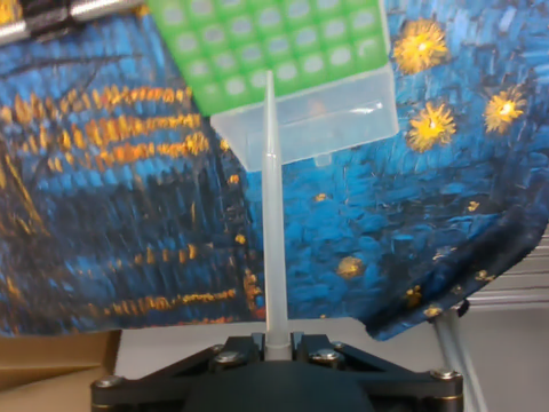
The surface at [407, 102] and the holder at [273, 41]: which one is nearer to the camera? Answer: the holder at [273, 41]
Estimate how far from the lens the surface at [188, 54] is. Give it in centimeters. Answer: 30.2 centimeters
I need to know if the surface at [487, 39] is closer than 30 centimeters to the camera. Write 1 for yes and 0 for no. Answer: 0
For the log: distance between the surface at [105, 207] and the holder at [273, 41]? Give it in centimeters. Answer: 36.4 centimeters
